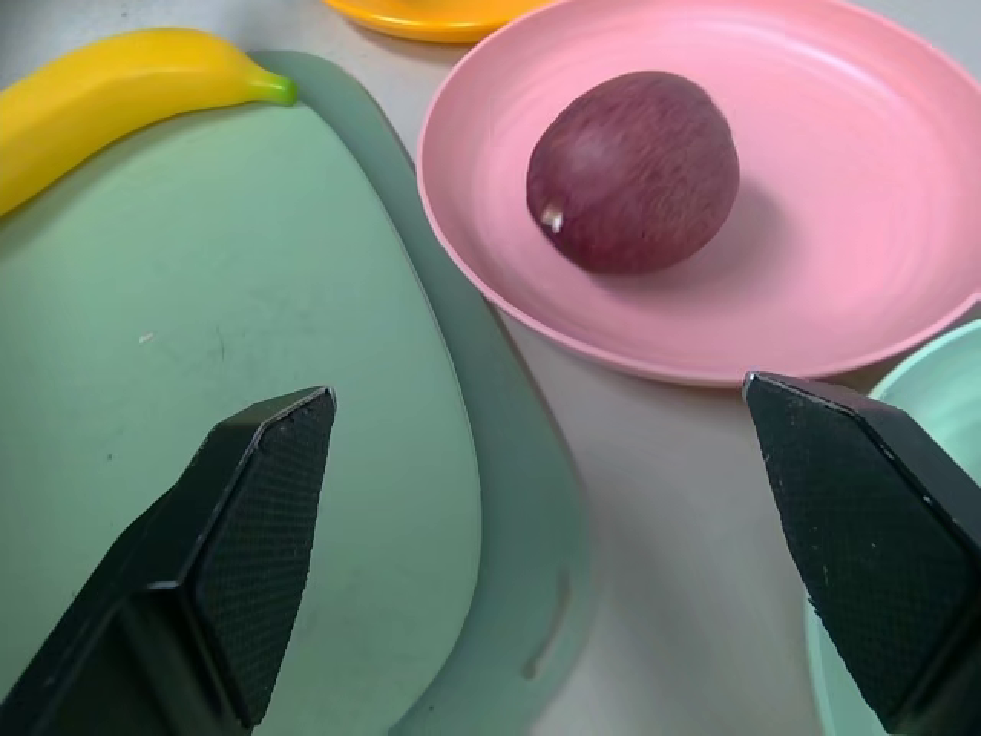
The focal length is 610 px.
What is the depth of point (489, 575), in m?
0.160
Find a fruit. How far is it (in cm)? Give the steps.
Pixel: (635, 167)
Edge pixels: (543, 231), (725, 122)
Apparent size = sqrt((725 - 543)**2 + (231 - 122)**2) = 212 px
True size ~ 6.2 cm
Depth = focal length * true size / apparent size = 610 * 6.2 / 212 = 17.8 cm
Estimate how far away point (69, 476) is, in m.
0.186
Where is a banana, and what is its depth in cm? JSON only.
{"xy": [124, 83], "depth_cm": 24.7}
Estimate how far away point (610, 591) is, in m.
0.157
